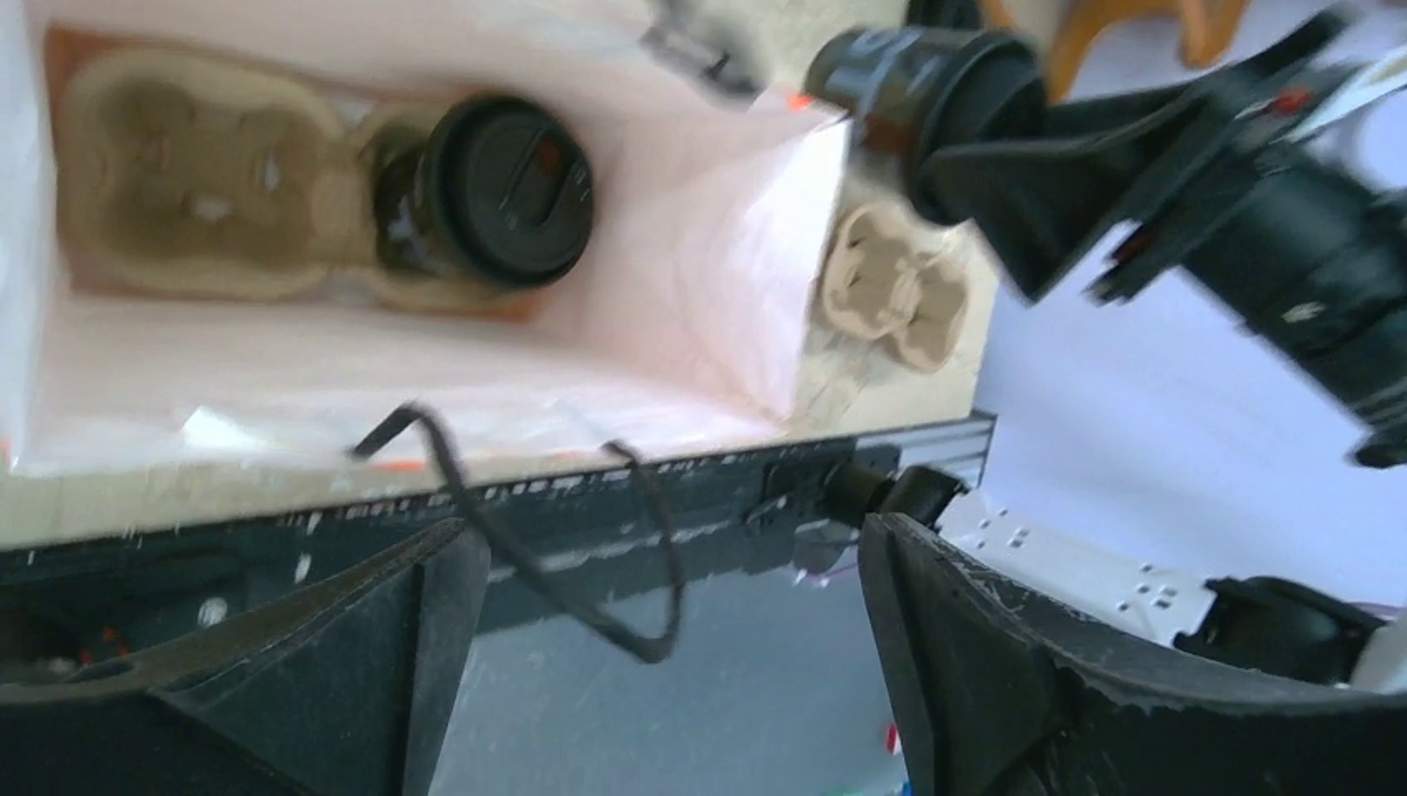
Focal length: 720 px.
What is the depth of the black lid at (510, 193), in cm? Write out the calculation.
Real span ≈ 8.7 cm
Edges: (498, 97), (522, 288)
Span in the image = √((522 − 498)² + (288 − 97)²) = 193 px
Depth = focal length × real span ÷ span in the image = 720 × 8.7 ÷ 193 = 32.5 cm
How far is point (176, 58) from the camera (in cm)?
30.0
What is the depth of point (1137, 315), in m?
0.763
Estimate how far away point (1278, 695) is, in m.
0.057
